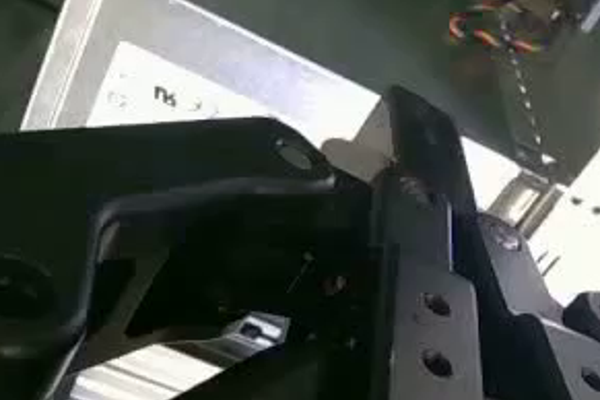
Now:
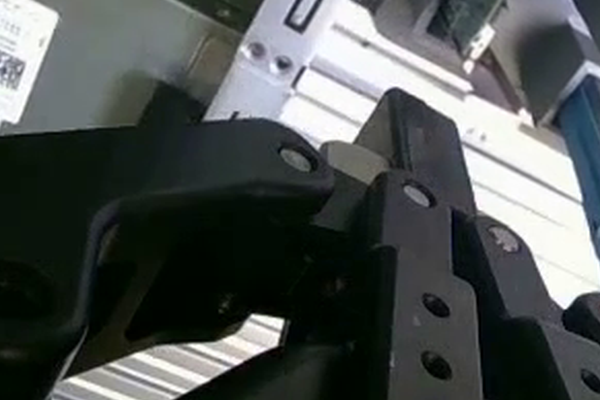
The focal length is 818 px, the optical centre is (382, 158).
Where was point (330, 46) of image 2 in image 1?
hidden
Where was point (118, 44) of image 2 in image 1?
hidden
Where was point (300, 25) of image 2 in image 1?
out of view
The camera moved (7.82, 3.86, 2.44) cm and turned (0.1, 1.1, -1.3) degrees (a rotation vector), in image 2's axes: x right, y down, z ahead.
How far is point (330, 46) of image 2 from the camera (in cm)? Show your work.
Match in image 1: hidden, so can't triangulate
Estimated depth ≈ 37.9 cm
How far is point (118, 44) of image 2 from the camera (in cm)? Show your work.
Match in image 1: hidden, so can't triangulate
Estimated depth ≈ 21.2 cm
